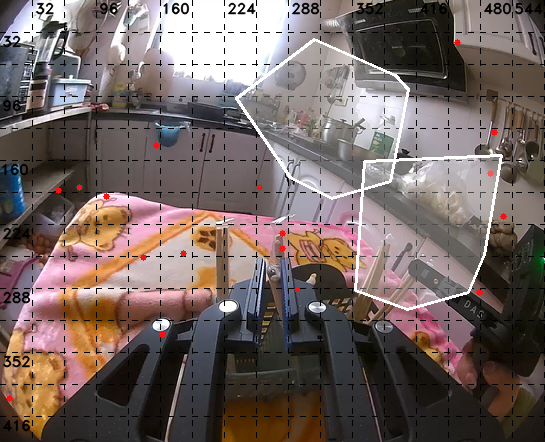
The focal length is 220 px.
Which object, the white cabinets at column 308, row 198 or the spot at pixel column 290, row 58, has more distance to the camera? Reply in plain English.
The spot at pixel column 290, row 58, it's more distant.
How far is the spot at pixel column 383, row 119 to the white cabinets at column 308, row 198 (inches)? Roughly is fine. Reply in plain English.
They're about 27 inches apart.
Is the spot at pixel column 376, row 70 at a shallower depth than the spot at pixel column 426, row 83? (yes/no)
No.
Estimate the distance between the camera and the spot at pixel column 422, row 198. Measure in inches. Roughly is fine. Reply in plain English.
The depth is 22 inches.
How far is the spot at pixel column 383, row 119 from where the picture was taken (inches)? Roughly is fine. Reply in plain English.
Its depth is about 41 inches.
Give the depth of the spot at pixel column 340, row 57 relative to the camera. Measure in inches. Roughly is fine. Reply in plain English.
About 60 inches from the camera.
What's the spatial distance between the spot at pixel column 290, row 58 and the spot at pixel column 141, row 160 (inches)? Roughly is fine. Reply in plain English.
About 62 inches.
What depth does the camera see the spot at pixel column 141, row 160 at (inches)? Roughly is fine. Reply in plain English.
I'd estimate 46 inches.
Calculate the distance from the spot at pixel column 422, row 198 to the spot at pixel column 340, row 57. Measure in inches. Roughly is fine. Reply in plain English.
Just about 69 inches.
